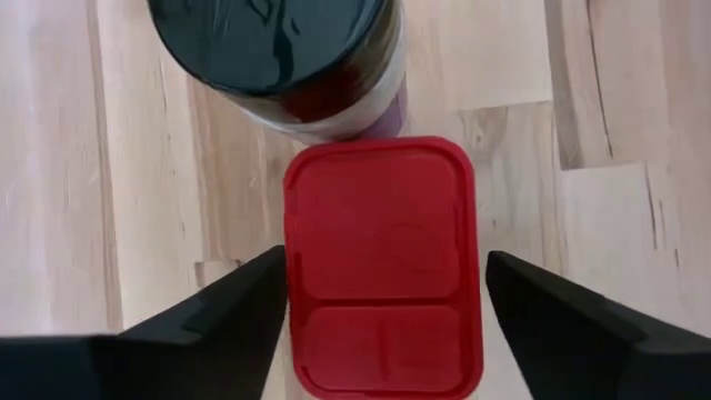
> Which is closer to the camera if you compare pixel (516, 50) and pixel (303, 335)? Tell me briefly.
Pixel (303, 335), by the look of it.
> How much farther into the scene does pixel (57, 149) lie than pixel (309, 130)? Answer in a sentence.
It's 0.110 meters farther away.
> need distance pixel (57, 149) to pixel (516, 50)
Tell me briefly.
Approximately 0.242 meters.
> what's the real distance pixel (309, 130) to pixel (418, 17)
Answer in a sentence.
It comes to 0.112 meters.
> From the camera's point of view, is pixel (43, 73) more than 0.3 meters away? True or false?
false
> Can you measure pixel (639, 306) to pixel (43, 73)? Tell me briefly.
Roughly 0.319 meters.
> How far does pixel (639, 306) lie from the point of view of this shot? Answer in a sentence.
I'd say 0.152 meters.
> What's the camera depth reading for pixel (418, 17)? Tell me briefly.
About 0.166 meters.
